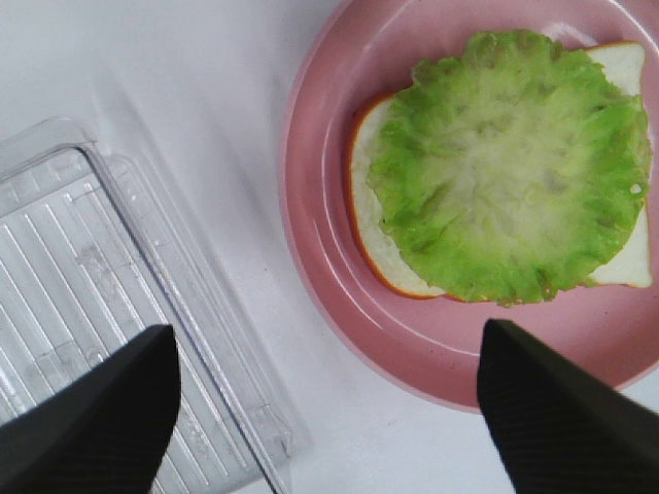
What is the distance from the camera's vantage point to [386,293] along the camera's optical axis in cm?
24.5

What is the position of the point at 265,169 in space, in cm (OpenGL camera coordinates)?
(-3.0, 2.6, -24.3)

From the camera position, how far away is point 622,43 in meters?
0.220

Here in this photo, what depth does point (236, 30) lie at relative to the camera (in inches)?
9.19

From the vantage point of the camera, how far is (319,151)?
0.762ft

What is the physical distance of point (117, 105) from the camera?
236 millimetres

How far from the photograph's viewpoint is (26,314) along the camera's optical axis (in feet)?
0.810

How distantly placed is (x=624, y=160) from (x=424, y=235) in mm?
88

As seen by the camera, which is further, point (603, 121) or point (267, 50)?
point (267, 50)

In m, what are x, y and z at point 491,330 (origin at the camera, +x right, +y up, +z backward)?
(0.036, -0.024, -0.113)

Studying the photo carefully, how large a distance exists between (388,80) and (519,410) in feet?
0.550

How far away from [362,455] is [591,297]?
0.458ft

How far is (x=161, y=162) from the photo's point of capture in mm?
240

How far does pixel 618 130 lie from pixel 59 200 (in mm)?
250

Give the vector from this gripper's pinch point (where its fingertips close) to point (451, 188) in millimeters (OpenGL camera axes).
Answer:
(53, 47, -97)

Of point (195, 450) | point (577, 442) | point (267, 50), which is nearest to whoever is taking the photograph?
point (577, 442)

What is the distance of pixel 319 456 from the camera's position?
0.263 meters

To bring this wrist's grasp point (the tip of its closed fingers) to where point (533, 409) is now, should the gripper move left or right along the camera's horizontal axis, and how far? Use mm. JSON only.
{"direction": "right", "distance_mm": 38}

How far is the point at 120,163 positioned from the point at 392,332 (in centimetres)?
15.2

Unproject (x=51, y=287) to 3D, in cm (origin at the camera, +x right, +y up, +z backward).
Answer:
(-13.2, -3.0, -24.6)

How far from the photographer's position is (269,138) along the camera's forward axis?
241 mm

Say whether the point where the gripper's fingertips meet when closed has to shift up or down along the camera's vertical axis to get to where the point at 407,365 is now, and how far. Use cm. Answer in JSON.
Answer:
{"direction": "down", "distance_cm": 3.4}

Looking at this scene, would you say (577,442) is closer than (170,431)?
Yes

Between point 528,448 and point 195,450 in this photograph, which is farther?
point 195,450

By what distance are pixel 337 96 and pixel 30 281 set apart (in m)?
0.170

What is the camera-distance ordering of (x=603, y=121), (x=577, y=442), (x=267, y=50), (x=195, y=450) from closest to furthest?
(x=577, y=442), (x=603, y=121), (x=267, y=50), (x=195, y=450)

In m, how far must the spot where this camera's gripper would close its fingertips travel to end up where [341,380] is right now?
0.146
